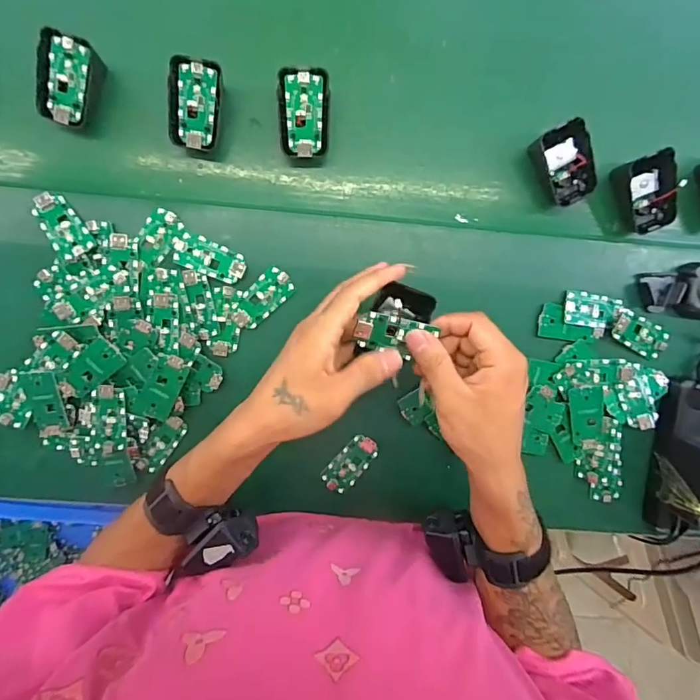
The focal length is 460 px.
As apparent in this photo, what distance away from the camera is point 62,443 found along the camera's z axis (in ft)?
1.450

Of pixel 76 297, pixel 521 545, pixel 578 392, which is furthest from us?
pixel 578 392

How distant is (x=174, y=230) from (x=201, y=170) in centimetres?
6.3

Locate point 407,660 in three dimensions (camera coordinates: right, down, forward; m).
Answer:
(0.034, 0.185, 0.275)

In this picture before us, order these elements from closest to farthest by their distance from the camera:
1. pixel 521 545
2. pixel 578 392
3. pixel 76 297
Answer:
pixel 521 545, pixel 76 297, pixel 578 392

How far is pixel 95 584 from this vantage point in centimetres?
34.5

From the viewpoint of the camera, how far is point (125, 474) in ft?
1.468

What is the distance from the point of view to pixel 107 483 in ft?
1.461

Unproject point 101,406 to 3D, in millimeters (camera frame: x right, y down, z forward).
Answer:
(-228, 51, 424)

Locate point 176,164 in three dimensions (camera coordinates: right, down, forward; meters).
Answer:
(-0.160, -0.172, 0.427)

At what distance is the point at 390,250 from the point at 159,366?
9.30 inches

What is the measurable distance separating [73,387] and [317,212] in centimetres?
27.4

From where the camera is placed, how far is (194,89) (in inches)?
15.41

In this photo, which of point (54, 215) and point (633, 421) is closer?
point (54, 215)

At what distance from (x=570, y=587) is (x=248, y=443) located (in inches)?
55.71

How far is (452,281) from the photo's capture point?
17.15 inches

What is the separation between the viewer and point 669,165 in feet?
1.352

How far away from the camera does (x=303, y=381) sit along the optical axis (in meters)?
0.318

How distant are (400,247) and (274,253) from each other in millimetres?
117

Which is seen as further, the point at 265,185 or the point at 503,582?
the point at 265,185

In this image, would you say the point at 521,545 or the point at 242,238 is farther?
the point at 242,238

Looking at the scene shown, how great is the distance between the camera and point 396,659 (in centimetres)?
27.4

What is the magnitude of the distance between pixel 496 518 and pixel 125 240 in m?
0.392
